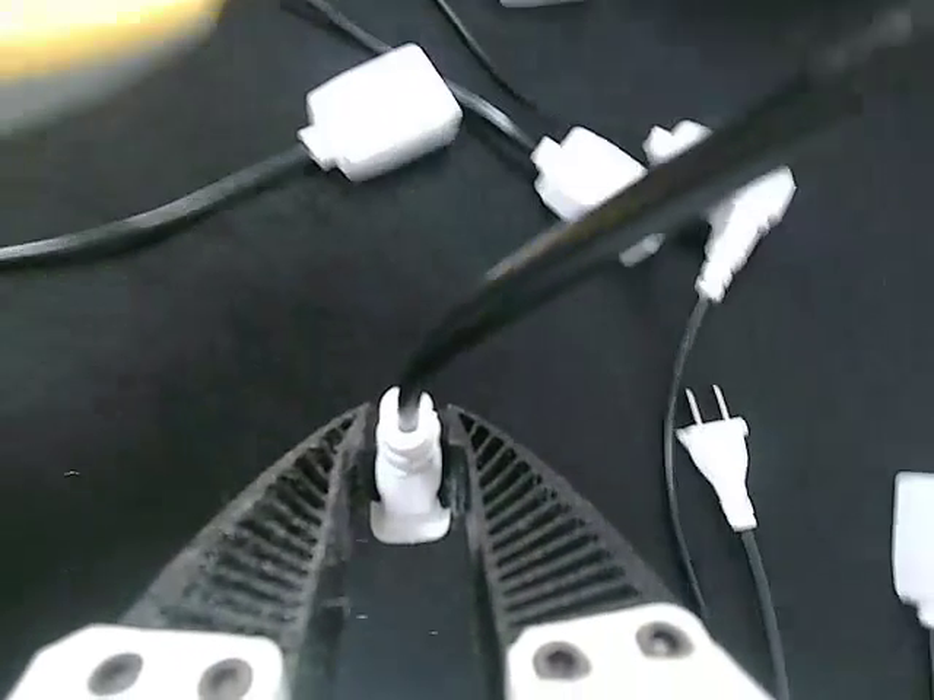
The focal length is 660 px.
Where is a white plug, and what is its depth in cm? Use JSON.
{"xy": [410, 487], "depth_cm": 12.5}
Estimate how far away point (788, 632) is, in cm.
24.5
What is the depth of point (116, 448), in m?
0.212
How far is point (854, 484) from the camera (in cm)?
26.6
